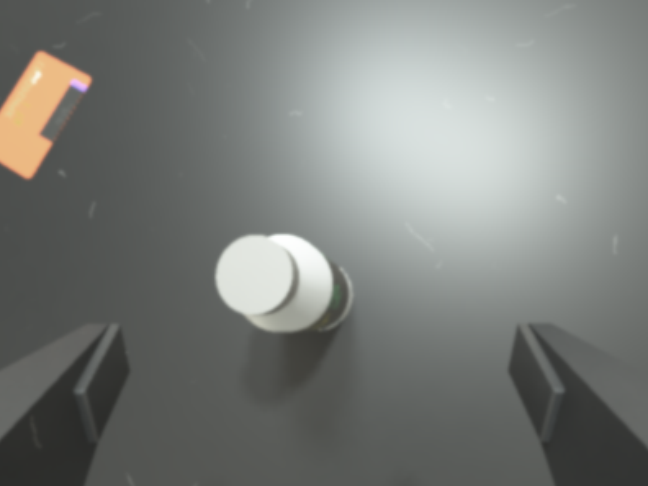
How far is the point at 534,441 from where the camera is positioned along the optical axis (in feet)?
0.970

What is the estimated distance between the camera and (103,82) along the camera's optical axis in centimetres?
37.9

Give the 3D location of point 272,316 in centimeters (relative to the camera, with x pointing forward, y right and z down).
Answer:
(21.9, -2.1, 3.0)

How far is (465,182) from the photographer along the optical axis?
1.062ft

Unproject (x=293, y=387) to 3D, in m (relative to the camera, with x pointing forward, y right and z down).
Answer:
(0.323, -0.019, 0.087)

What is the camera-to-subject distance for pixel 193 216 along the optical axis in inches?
13.81

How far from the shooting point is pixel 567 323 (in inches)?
11.89

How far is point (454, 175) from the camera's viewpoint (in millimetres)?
325

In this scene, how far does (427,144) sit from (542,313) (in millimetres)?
121

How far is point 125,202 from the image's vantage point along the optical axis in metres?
0.361

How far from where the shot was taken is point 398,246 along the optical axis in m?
0.325
